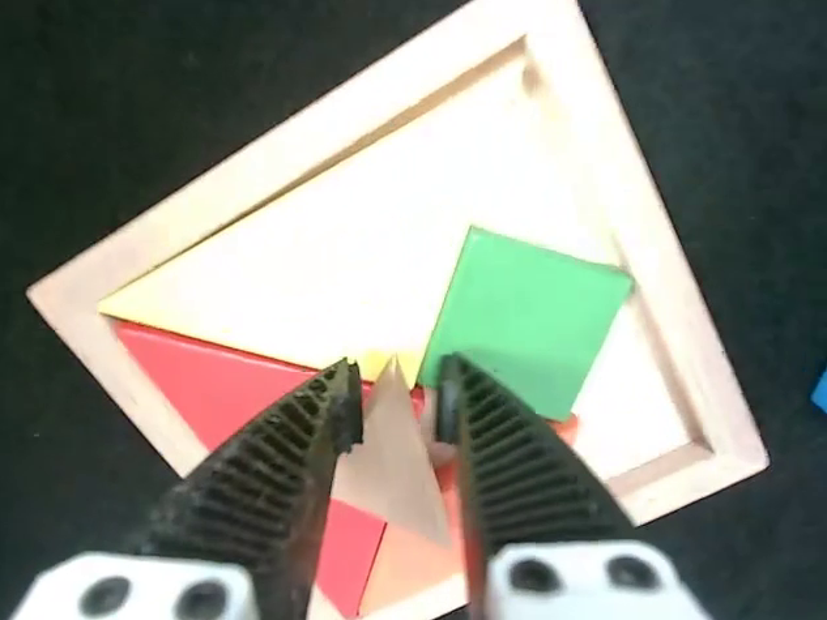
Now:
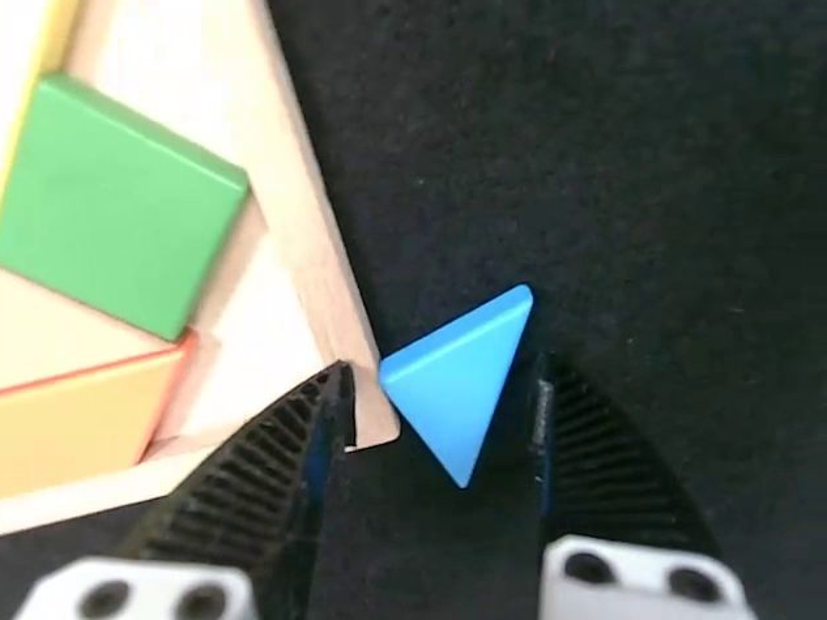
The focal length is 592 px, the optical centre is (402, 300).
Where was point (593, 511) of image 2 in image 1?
on the gripper
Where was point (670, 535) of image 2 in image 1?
on the gripper
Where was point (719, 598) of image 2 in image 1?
on the gripper
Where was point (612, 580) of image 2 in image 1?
on the gripper
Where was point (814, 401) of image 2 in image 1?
out of view
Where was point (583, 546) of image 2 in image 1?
on the gripper
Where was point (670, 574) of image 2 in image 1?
on the gripper
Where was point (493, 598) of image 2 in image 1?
out of view
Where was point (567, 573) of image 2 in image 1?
on the gripper
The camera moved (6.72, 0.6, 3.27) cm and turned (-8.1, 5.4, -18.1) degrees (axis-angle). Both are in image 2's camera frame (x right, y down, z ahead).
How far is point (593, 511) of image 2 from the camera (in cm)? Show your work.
In image 1: it moves with the camera, so can't triangulate
Depth ≈ 8.8 cm
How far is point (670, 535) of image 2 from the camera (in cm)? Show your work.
In image 1: it moves with the camera, so can't triangulate
Depth ≈ 8.4 cm
